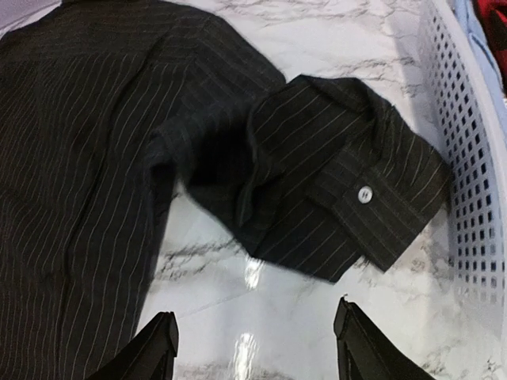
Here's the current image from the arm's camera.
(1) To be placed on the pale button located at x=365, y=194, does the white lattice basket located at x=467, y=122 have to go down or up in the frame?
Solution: Down
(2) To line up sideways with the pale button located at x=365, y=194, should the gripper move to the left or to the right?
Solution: Right
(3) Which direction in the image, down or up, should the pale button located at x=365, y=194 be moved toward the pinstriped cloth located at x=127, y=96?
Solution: Up
